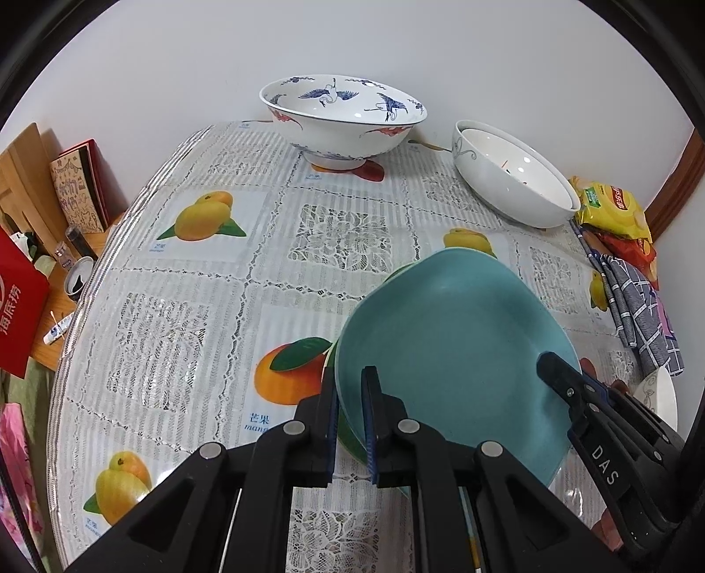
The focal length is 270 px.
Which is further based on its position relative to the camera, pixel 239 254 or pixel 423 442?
pixel 239 254

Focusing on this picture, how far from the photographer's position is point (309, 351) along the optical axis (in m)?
0.171

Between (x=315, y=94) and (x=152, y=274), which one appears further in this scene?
(x=315, y=94)

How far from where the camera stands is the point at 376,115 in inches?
11.31

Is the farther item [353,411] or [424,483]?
[353,411]

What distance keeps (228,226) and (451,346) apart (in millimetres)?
198

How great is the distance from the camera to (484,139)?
306mm

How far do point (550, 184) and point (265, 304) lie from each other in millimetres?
413

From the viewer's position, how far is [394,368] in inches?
5.34

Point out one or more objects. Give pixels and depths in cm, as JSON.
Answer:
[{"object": "worktop", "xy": [198, 287], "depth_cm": 18.0}, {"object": "teal plate", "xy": [449, 339], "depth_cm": 14.8}]

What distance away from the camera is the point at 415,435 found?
7.2 centimetres

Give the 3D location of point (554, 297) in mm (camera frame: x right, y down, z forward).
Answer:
(225, -10, 234)

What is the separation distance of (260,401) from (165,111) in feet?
1.562

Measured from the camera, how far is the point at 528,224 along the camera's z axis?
0.260 meters

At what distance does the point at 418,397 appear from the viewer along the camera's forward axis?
132 mm

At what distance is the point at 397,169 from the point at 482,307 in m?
0.216

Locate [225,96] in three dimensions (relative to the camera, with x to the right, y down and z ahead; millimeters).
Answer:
(-185, -317, 285)

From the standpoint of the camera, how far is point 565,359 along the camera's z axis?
0.430ft
